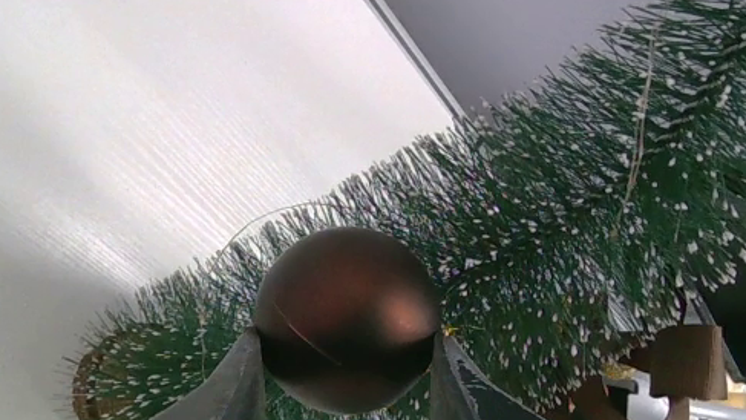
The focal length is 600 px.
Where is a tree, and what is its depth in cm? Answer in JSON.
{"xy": [624, 181], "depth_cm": 15.9}
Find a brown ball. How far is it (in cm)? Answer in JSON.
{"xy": [348, 321], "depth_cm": 13.7}
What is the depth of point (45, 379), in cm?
33.8
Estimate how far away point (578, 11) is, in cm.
55.1
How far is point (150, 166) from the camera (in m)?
0.395
